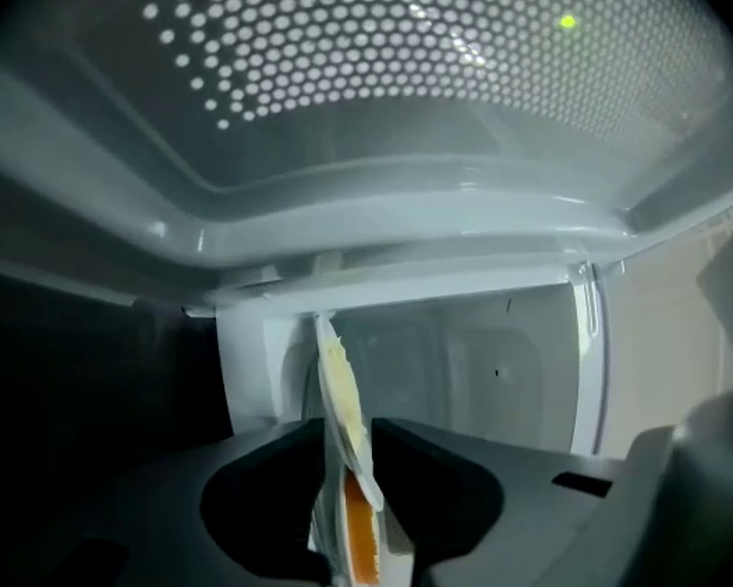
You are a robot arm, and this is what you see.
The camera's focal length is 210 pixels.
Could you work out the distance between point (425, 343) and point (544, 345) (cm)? I'd say 20.9 centimetres.
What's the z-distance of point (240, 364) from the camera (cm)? It's about 8.8 centimetres away.
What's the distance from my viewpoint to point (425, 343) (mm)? Estimated at 323 millimetres.
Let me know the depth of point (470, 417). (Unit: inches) About 9.9 inches from the camera.
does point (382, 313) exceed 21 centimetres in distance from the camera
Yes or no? Yes.
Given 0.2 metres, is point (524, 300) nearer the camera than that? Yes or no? Yes.
